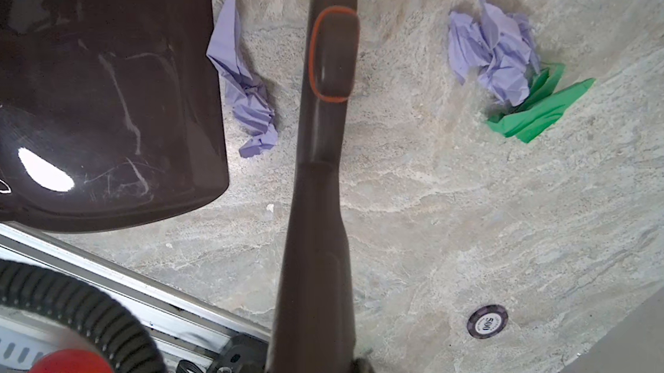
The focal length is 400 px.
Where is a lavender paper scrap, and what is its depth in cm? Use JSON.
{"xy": [245, 84], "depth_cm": 25.6}
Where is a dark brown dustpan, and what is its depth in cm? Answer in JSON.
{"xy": [79, 71], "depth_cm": 22.0}
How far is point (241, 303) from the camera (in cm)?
33.8
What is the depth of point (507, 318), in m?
0.387
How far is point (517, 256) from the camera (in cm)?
35.3
